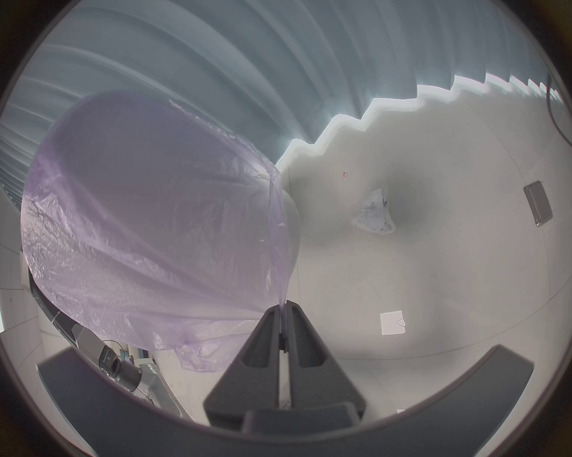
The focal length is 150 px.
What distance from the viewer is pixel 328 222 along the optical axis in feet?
1.607

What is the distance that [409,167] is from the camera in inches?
14.33

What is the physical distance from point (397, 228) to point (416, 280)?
141mm

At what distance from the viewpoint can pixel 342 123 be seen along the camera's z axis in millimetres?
555

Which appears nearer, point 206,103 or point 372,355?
point 372,355

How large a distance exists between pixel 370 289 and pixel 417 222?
0.218m

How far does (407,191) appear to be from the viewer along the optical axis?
0.359 metres

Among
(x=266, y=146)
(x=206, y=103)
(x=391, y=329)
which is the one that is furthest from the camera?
(x=266, y=146)

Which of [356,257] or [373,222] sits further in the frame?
[356,257]

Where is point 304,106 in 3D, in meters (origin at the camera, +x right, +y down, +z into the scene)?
(0.066, -0.430, 0.451)

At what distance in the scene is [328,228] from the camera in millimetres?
484

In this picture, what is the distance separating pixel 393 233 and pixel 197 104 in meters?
0.701

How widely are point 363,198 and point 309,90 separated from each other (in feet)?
1.394

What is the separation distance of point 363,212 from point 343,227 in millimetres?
87

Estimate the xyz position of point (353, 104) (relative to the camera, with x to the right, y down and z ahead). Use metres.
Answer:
(0.240, -0.439, 0.423)

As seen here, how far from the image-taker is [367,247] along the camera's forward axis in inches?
15.58

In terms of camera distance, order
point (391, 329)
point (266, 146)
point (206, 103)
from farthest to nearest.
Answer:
point (266, 146) → point (206, 103) → point (391, 329)

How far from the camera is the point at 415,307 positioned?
0.912 ft

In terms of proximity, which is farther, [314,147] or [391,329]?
[314,147]

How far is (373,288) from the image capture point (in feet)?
1.172

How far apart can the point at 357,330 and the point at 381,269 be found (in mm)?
178

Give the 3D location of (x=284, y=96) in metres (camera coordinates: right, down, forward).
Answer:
(-0.002, -0.416, 0.390)

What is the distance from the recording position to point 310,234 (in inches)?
20.45
